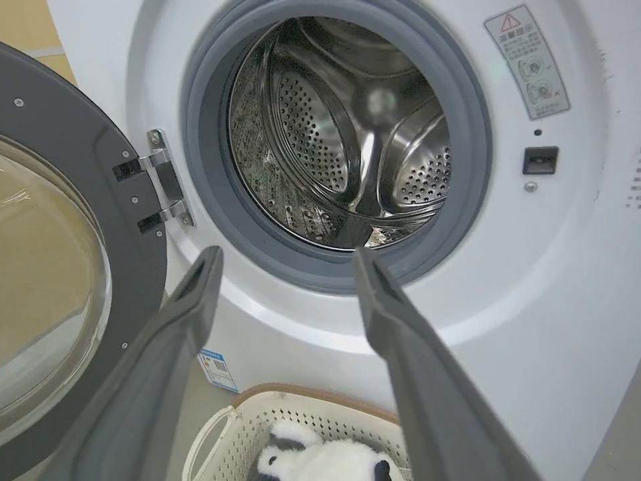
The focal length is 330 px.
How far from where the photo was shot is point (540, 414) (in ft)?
1.229

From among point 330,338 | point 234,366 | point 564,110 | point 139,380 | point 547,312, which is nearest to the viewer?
point 139,380

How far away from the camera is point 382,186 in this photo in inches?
28.35

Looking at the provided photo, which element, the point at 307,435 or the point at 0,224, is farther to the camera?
the point at 307,435

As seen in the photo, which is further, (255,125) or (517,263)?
(255,125)

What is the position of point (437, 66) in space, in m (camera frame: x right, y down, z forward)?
(0.089, -0.133, 0.258)

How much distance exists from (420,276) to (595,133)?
0.622ft

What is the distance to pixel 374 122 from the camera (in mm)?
663

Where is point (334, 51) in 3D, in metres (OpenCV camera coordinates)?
(0.025, -0.355, 0.613)

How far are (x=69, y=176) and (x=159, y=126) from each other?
0.123 metres

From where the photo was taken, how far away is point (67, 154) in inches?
12.39

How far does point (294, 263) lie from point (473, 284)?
8.34 inches

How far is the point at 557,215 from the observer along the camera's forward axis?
0.283 metres

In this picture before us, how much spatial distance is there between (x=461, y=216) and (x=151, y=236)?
1.187 feet

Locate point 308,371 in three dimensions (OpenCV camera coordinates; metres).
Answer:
(-0.019, 0.200, 0.499)

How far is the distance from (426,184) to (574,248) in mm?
412

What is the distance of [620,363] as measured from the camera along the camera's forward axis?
31.1 cm

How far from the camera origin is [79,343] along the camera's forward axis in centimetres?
35.3

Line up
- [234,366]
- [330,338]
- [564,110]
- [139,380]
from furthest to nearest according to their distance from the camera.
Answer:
1. [234,366]
2. [330,338]
3. [564,110]
4. [139,380]

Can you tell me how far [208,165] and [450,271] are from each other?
308mm

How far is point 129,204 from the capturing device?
1.237 feet

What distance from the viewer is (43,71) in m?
0.282

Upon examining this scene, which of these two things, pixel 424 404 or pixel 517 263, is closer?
pixel 424 404
